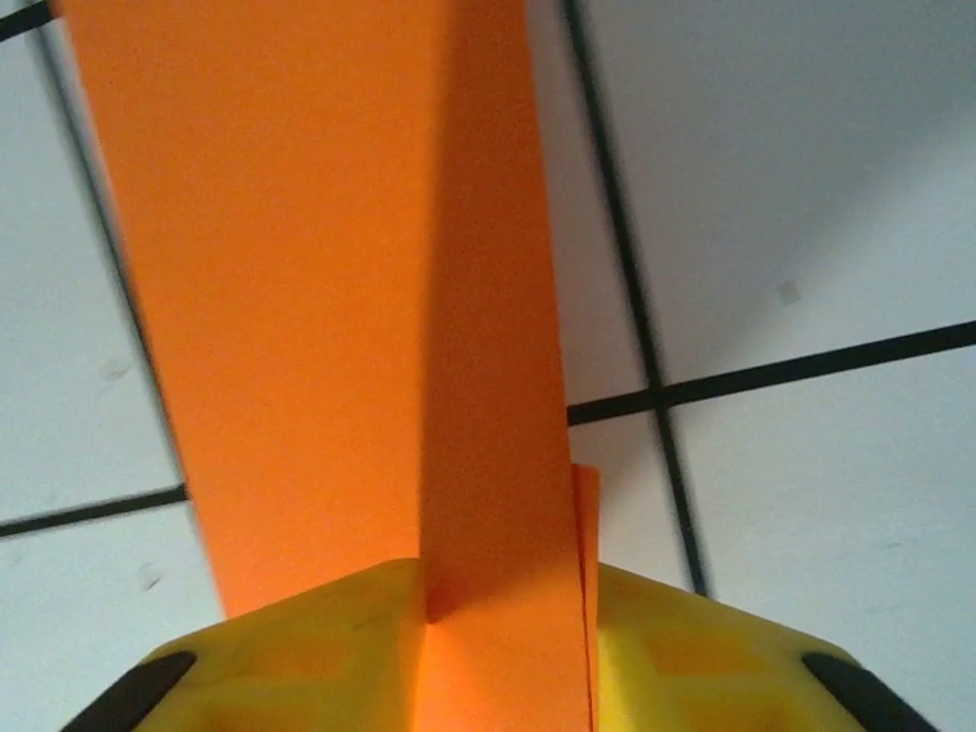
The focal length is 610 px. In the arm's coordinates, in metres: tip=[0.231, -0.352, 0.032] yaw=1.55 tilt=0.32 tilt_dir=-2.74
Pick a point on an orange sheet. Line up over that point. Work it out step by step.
Orange sheet: at (327, 176)
Where the gripper would land: (494, 589)
Gap right in the image ≈ -0.031 m
Gap up in the image ≈ 0.065 m
Image right, in the arm's axes = (cos(yaw), sin(yaw)) = (cos(1.55), sin(1.55)) = (0.021, 1.000)
Image up, in the arm's axes = (-sin(yaw), cos(yaw)) = (-1.000, 0.021)
Move = gap right * image right + gap up * image up = -0.031 * (0.021, 1.000) + 0.065 * (-1.000, 0.021) = (-0.066, -0.030) m
New position = tip + move = (0.231, -0.352) + (-0.066, -0.030) = (0.165, -0.382) m
Distance to move = sqrt((-0.066)^2 + (-0.030)^2) = 0.072 m
Already lined up (within 0.02 m)? 0.072 >= 0.02, so no
